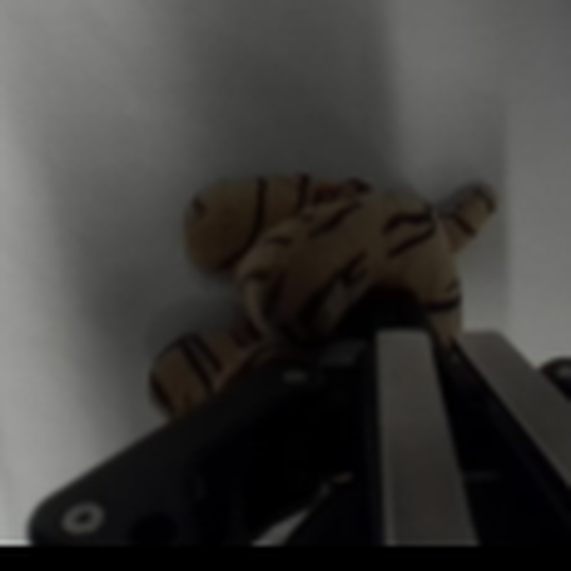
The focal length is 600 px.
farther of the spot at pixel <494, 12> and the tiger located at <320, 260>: the spot at pixel <494, 12>
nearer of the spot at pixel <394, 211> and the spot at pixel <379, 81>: the spot at pixel <394, 211>
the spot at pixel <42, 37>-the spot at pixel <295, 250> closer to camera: the spot at pixel <295, 250>
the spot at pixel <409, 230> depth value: 15.4 cm
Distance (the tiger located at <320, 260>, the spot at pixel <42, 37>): 10.8 cm
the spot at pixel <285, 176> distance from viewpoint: 18.8 cm
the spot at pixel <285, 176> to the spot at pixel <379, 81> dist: 4.1 cm
